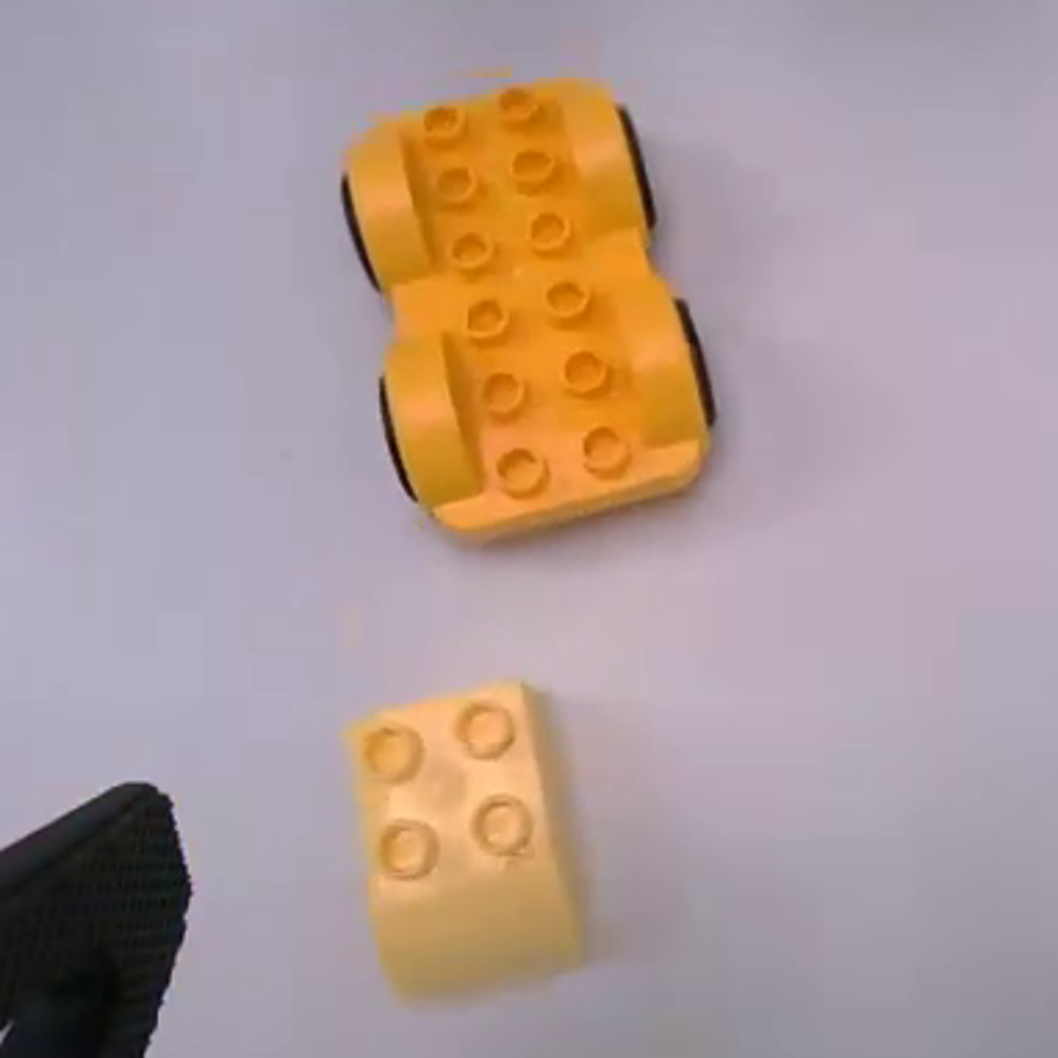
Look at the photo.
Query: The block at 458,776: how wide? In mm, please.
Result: 32 mm
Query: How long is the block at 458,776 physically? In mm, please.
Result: 48 mm
